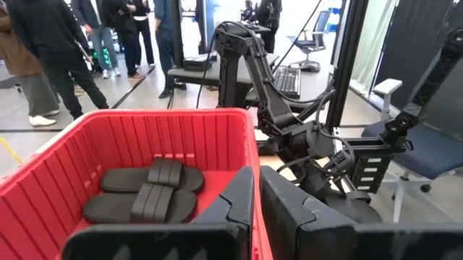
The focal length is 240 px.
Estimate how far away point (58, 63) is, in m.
2.076
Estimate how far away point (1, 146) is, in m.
2.224
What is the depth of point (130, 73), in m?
3.889
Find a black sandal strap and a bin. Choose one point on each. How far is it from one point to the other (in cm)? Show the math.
Black sandal strap: at (150, 208), depth: about 52.1 cm
Bin: at (116, 138), depth: about 64.8 cm
Difference across the image: about 20.6 cm
Depth difference = 64.8 - 52.1 = 12.7 cm
Total distance = sqrt(difference across the image^2 + depth difference^2) = sqrt(20.6^2 + 12.7^2) = 24.2 cm
